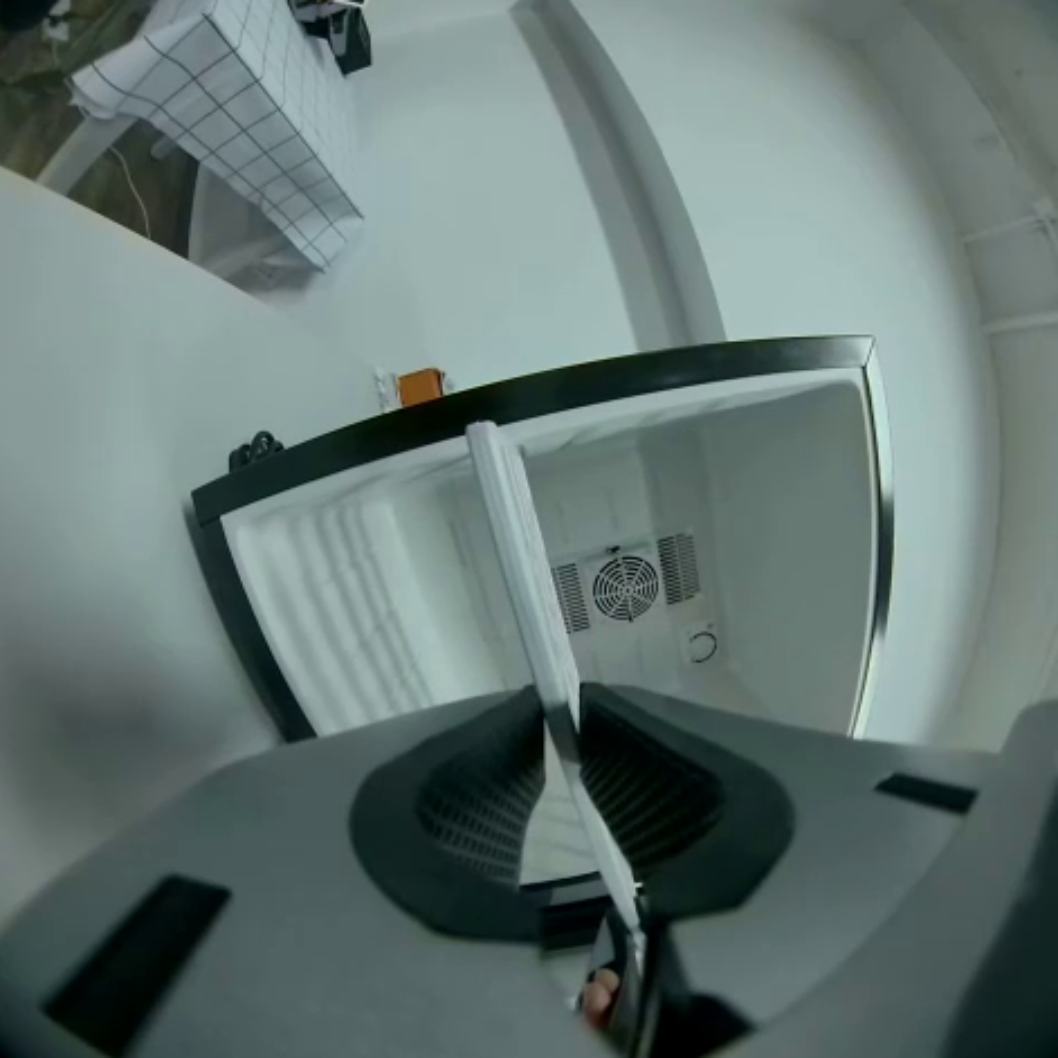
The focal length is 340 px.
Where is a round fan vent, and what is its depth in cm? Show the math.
Location: (627, 582)
Opposite edges: (602, 611), (650, 563)
Apparent size = sqrt((650 - 602)**2 + (611 - 563)**2) = 68 px
Real size ~ 8.3 cm
Depth = focal length * real size / apparent size = 340 * 8.3 / 68 = 41.5 cm
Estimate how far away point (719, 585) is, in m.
0.422
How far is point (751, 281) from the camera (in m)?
0.675
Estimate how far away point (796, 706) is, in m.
0.303
